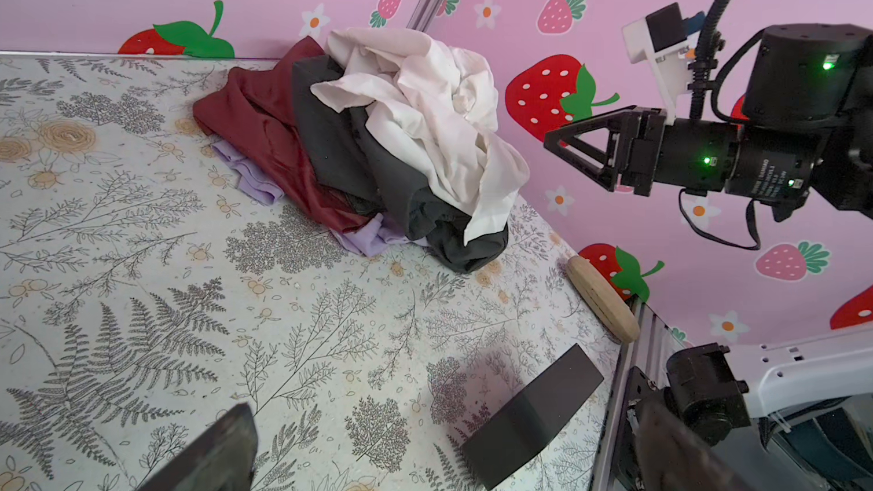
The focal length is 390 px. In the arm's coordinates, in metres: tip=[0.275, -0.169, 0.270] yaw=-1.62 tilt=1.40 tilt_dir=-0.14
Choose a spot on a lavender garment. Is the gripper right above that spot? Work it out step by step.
Lavender garment: pixel (255, 183)
Spot straight below the gripper: below the picture
Error right in the picture: about -0.114 m
Error up in the picture: about 0.315 m
Picture right, in the arm's axes = (cos(yaw), sin(yaw)) = (cos(-1.62), sin(-1.62)) = (-0.049, -0.999)
Picture up, in the arm's axes = (-sin(yaw), cos(yaw)) = (0.999, -0.049)
Move = error right * picture right + error up * picture up = -0.114 * (-0.049, -0.999) + 0.315 * (0.999, -0.049) = (0.320, 0.098) m
Goal = tip + move = (0.275, -0.169) + (0.320, 0.098) = (0.595, -0.071) m
Distance to move = sqrt(0.320^2 + 0.098^2) = 0.335 m
Lined up (within 0.02 m)? 0.335 >= 0.02, so no
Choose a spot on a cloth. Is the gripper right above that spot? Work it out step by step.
Cloth: pixel (425, 87)
Spot straight below the gripper: below the picture
Error right in the picture: about 0.017 m
Error up in the picture: about 0.389 m
Picture right, in the arm's axes = (cos(yaw), sin(yaw)) = (cos(-1.62), sin(-1.62)) = (-0.049, -0.999)
Picture up, in the arm's axes = (-sin(yaw), cos(yaw)) = (0.999, -0.049)
Move = error right * picture right + error up * picture up = 0.017 * (-0.049, -0.999) + 0.389 * (0.999, -0.049) = (0.388, -0.036) m
Goal = tip + move = (0.275, -0.169) + (0.388, -0.036) = (0.663, -0.205) m
Distance to move = sqrt(0.388^2 + (-0.036)^2) = 0.390 m
Lined up (within 0.02 m)? 0.390 >= 0.02, so no
